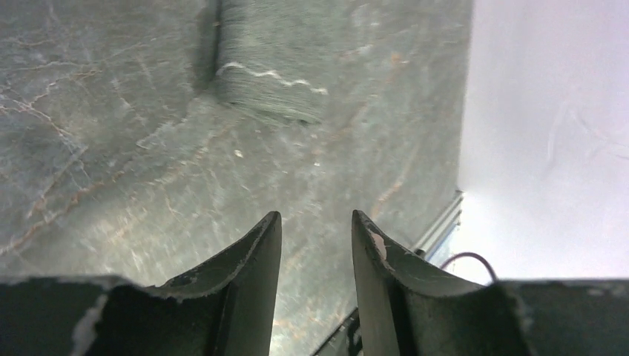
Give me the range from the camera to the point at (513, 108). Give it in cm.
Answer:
around 53.4cm
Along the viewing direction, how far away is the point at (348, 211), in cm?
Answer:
around 32.0cm
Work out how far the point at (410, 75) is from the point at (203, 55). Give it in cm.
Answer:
around 26.2cm
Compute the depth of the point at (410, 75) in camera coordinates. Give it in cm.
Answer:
around 36.6cm
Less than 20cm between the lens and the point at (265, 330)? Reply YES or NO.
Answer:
YES
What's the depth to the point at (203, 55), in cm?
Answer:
around 17.1cm
